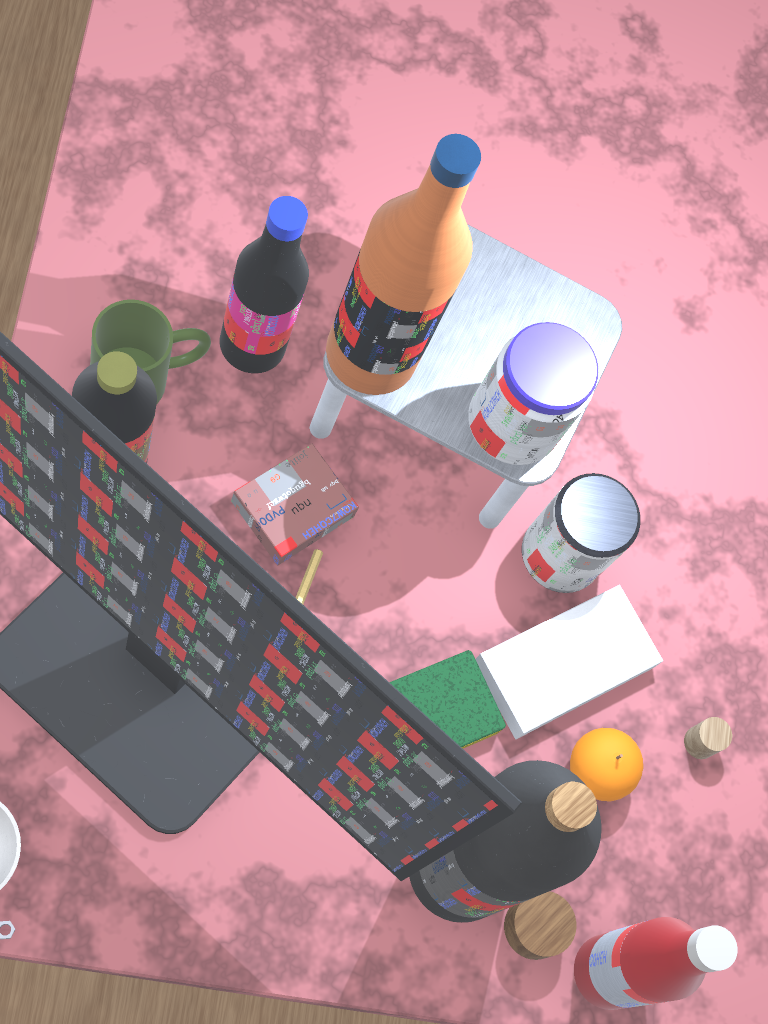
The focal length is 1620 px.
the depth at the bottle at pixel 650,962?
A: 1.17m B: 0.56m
A
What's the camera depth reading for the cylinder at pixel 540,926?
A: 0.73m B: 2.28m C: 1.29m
C
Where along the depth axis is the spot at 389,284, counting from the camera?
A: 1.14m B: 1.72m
A
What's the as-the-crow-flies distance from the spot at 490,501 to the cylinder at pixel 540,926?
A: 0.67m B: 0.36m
B
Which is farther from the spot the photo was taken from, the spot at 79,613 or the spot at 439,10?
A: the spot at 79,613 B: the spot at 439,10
B
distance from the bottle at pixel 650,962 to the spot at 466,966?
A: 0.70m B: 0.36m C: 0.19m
C
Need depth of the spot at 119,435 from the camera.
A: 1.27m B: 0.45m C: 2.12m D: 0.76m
A
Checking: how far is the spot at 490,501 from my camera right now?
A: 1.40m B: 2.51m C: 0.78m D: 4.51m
A
